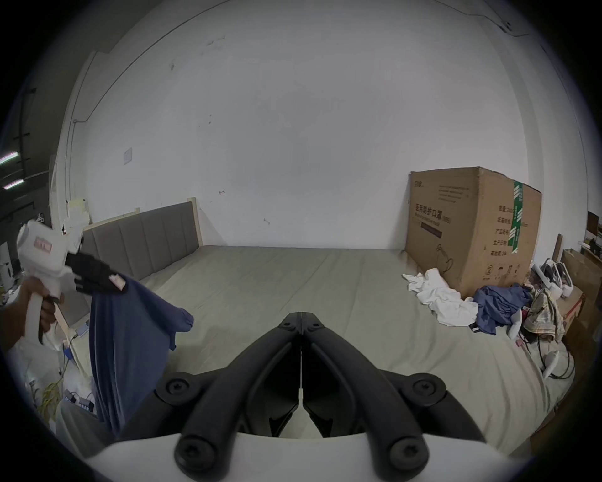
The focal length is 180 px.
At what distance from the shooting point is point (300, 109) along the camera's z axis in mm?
909

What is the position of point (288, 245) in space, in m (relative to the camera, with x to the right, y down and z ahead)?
(-0.082, 0.028, 1.205)

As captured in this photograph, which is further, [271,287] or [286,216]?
[286,216]

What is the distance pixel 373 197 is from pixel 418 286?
0.603 metres

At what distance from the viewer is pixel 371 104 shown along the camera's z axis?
0.820 m

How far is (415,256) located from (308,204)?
71.7 cm

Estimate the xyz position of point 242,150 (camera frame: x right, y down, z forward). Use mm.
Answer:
(-391, -607, 1053)

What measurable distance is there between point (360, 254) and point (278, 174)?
70.0 centimetres

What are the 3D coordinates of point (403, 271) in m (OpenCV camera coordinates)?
(0.495, 0.146, 0.766)

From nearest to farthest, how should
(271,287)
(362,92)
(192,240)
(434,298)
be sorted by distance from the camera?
(434,298) < (271,287) < (362,92) < (192,240)

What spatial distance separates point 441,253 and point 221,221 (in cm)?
136.0

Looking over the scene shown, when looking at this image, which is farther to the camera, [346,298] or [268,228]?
[268,228]

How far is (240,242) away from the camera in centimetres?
126.0

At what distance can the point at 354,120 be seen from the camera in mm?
880

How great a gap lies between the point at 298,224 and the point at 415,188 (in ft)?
2.497

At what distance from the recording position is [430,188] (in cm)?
69.4

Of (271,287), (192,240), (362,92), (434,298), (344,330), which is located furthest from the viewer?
(192,240)

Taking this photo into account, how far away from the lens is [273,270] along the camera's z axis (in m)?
0.848

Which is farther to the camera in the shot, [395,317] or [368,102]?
[368,102]

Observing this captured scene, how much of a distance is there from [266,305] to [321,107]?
43.74 inches

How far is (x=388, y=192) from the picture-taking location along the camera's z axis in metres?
0.984

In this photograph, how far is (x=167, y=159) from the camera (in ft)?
3.789

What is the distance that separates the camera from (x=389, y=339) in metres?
0.402
